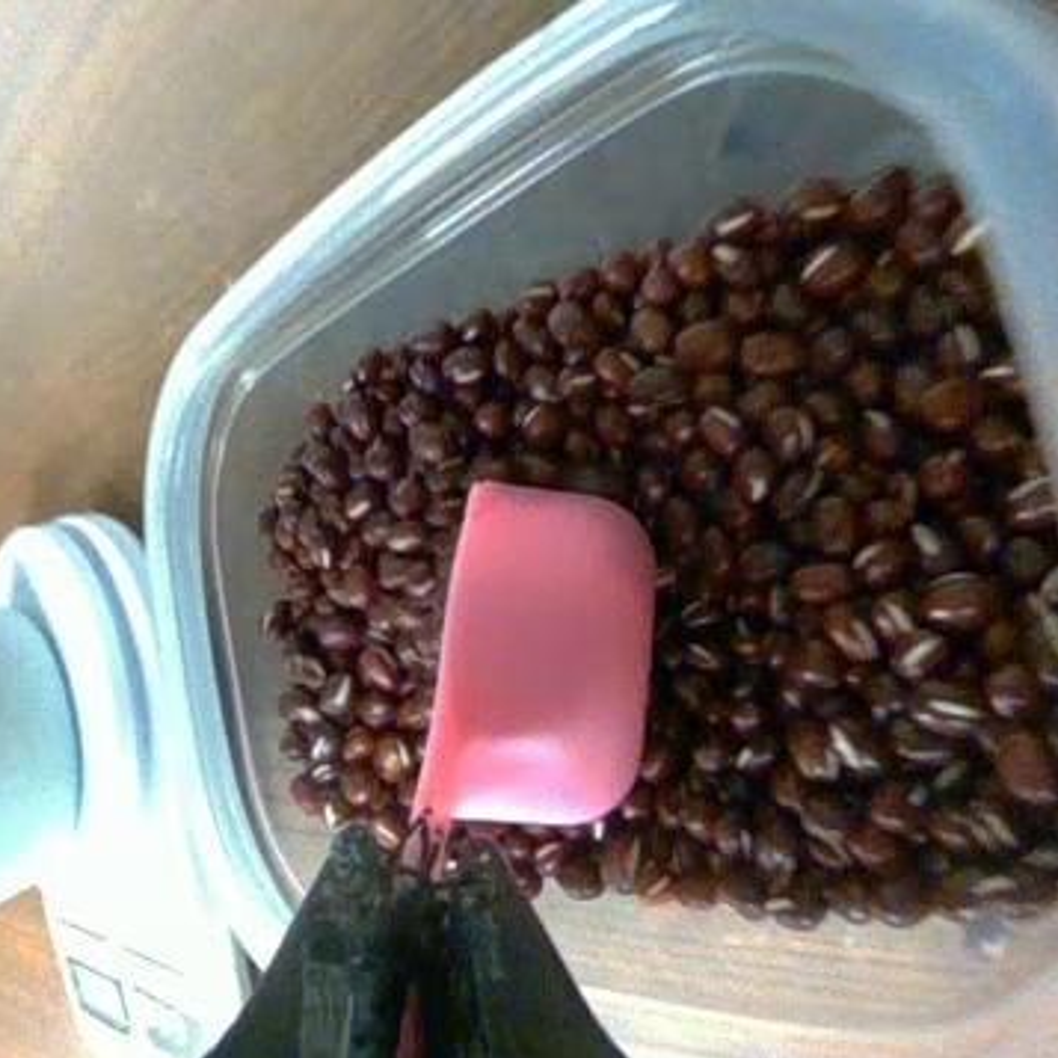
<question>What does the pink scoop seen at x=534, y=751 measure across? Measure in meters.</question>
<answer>0.026 m</answer>
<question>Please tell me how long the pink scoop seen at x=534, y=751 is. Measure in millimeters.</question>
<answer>41 mm</answer>
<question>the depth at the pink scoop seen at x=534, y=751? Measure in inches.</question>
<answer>4.5 in</answer>
